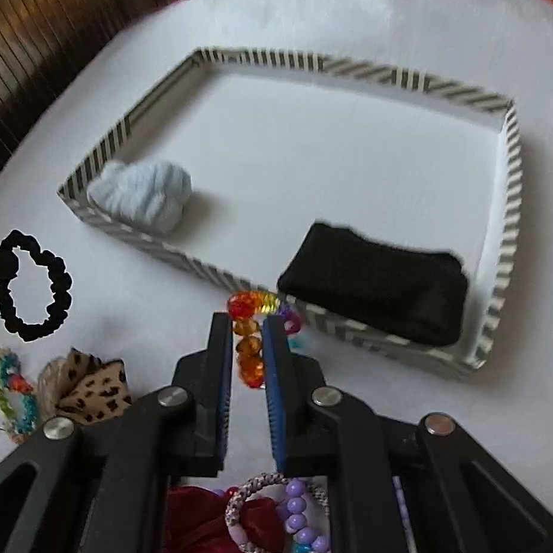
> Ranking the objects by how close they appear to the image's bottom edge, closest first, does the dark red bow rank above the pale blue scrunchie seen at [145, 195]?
Yes
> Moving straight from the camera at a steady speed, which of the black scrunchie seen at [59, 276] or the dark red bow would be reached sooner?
The dark red bow
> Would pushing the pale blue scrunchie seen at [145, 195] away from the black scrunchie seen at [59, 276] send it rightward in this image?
Yes
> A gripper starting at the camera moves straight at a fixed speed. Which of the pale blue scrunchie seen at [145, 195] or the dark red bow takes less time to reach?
The dark red bow
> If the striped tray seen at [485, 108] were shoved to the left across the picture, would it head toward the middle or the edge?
The middle
